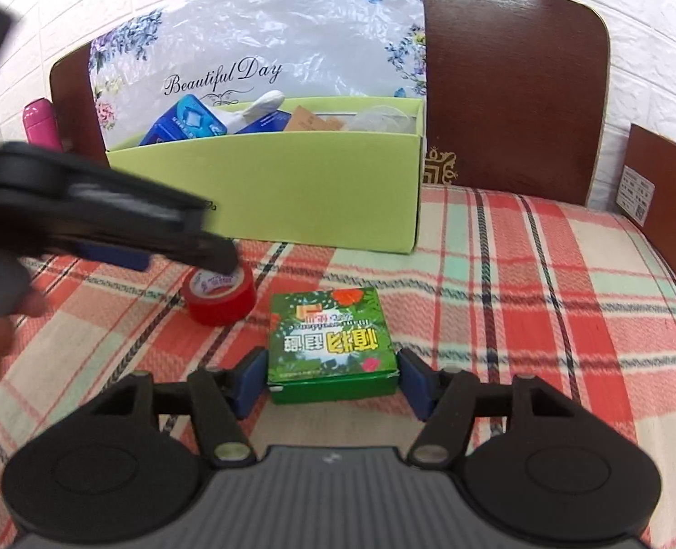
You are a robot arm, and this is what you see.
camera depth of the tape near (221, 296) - 19 cm
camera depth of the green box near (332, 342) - 13 cm
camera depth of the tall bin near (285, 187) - 23 cm
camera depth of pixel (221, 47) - 31 cm
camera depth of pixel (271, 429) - 14 cm
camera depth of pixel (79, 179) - 7 cm
